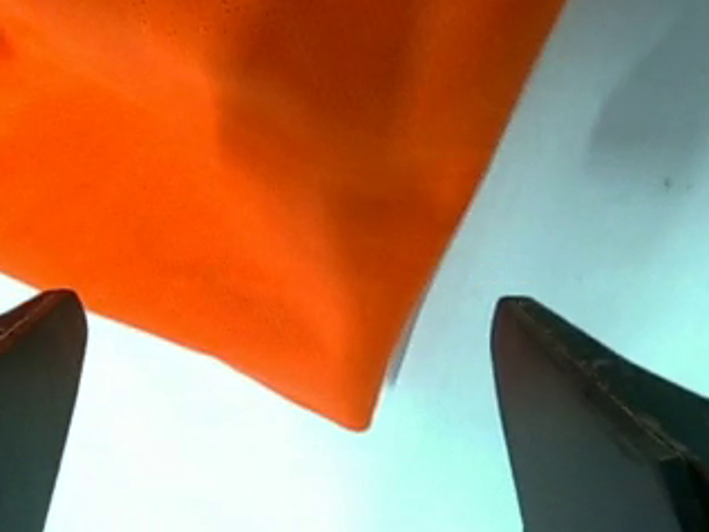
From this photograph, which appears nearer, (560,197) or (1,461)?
(1,461)

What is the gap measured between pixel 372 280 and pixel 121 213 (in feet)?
0.203

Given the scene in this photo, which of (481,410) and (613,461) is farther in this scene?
(481,410)

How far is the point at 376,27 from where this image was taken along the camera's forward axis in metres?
0.144

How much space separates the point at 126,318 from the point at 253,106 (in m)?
0.077

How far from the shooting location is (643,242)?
0.182 meters

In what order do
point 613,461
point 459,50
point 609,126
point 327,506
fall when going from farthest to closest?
point 327,506
point 609,126
point 459,50
point 613,461

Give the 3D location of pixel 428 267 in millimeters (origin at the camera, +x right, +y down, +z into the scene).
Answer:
(15, 0, 186)

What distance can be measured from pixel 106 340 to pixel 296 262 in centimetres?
11.8

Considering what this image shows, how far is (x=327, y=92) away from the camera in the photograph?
0.155 m

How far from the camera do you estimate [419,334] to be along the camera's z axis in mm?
226

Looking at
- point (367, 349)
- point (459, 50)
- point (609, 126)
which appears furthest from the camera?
point (367, 349)

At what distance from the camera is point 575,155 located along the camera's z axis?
6.80 inches

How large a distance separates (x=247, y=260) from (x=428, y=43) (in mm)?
71

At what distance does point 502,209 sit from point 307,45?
0.061m

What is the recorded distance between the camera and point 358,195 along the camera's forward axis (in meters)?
0.171

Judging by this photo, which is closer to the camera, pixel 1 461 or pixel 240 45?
pixel 1 461

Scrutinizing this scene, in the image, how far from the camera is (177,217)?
7.70 inches

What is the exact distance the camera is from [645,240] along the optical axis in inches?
7.14

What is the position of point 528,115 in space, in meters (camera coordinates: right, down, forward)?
(0.034, -0.030, 0.170)

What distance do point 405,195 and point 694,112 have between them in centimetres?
5.4

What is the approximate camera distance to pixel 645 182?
0.564 ft

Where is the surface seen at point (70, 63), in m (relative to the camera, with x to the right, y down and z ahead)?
(-0.060, -0.043, 0.180)
